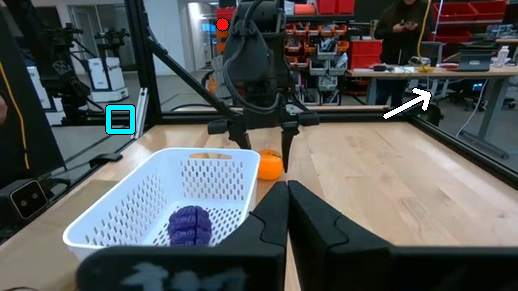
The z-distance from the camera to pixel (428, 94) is 2.98 metres.
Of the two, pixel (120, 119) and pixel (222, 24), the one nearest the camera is pixel (120, 119).
